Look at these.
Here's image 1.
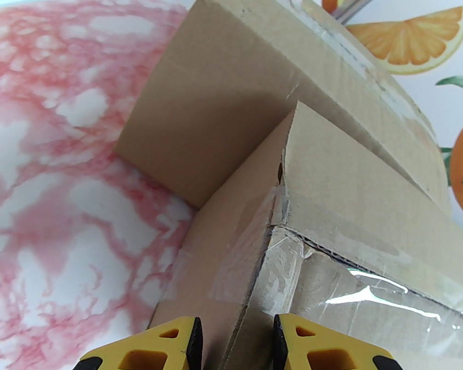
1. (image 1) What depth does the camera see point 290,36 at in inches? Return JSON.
{"estimate_in": 6.1}
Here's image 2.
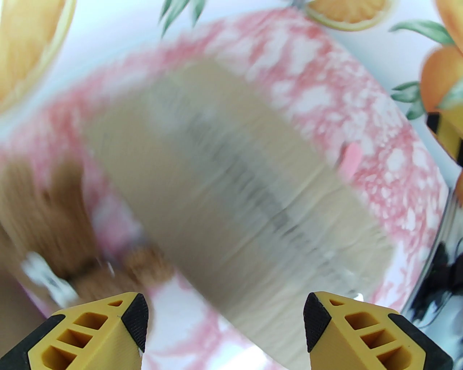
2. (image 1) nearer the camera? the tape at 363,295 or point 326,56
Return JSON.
{"estimate": "tape at 363,295"}
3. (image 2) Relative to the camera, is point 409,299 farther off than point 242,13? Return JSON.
{"estimate": false}
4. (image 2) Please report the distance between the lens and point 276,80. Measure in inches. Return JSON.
{"estimate_in": 16.1}
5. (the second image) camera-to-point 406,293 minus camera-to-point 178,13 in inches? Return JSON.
{"estimate_in": -2.2}
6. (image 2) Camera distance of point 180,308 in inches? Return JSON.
{"estimate_in": 10.5}
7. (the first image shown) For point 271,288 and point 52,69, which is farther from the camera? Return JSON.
{"estimate": "point 52,69"}
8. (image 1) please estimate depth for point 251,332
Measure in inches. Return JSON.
{"estimate_in": 3.2}
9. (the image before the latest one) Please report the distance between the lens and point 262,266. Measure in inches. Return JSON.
{"estimate_in": 3.7}
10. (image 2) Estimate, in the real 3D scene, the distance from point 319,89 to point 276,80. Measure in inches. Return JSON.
{"estimate_in": 3.8}
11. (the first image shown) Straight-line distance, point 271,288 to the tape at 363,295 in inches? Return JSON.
{"estimate_in": 1.7}
